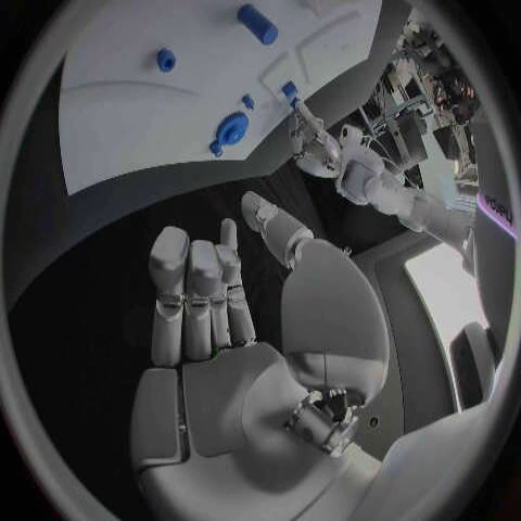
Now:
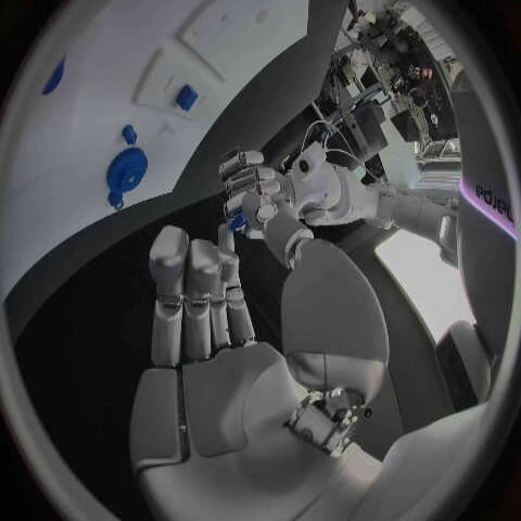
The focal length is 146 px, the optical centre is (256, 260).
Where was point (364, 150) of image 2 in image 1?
[404, 158]
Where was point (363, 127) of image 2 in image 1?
[405, 136]
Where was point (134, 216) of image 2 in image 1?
[213, 171]
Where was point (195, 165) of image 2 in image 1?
[267, 142]
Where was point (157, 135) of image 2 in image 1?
[260, 109]
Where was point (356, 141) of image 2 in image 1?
[398, 149]
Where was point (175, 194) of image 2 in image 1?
[244, 164]
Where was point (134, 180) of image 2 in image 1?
[236, 138]
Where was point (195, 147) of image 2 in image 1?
[274, 127]
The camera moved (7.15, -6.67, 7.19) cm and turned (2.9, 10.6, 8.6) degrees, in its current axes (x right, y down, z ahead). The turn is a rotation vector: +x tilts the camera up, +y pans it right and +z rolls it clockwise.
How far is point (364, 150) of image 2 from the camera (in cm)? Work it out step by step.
In image 1: (404, 158)
Lens distortion: too large to triangulate
Estimated depth ~ 82.4 cm
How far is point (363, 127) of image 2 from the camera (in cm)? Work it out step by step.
In image 1: (405, 136)
Lens distortion: too large to triangulate
Estimated depth ~ 80.9 cm
